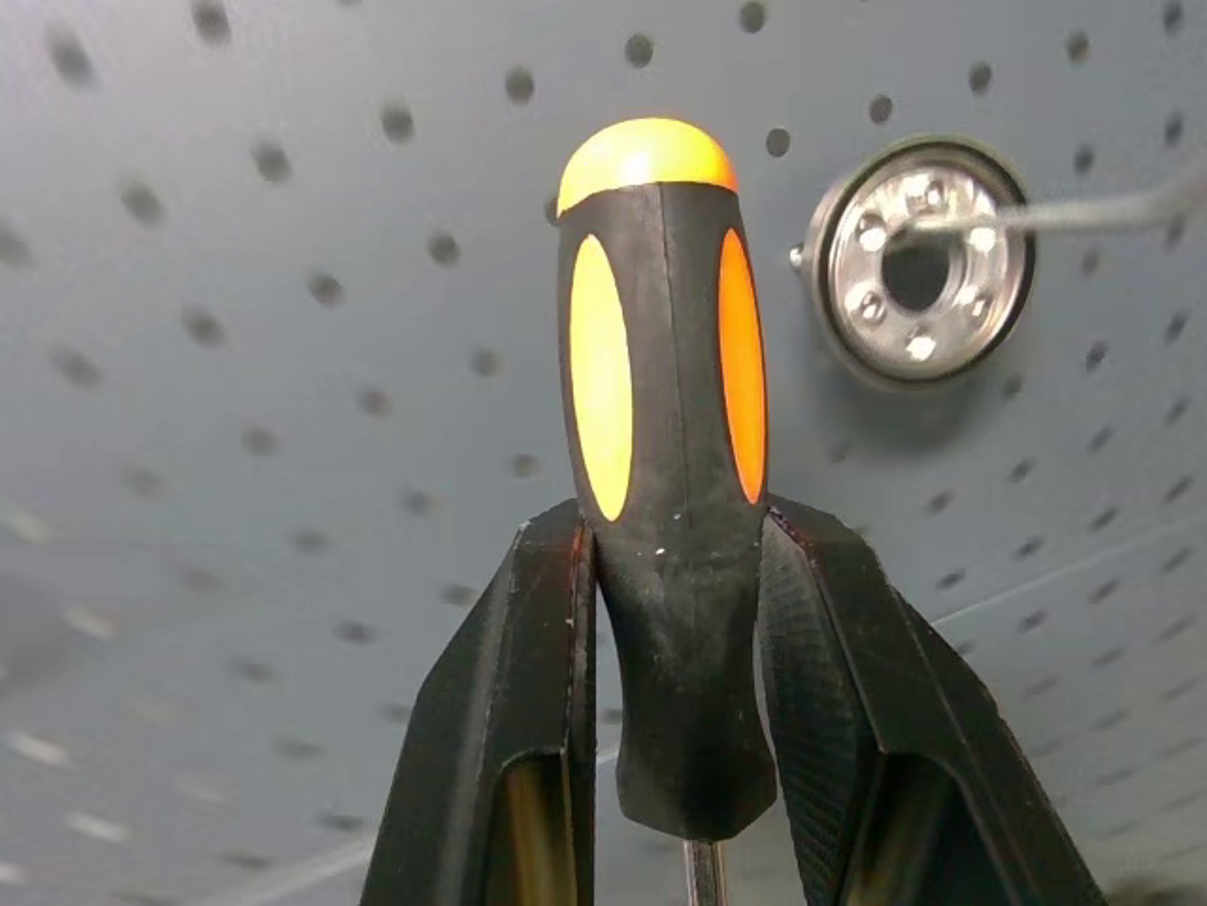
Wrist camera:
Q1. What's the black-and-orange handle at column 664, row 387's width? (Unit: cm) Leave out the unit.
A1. 2.2

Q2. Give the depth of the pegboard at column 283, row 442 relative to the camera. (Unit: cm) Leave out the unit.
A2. 16.8

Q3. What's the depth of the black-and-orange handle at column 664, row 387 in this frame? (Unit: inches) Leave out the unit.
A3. 3.3

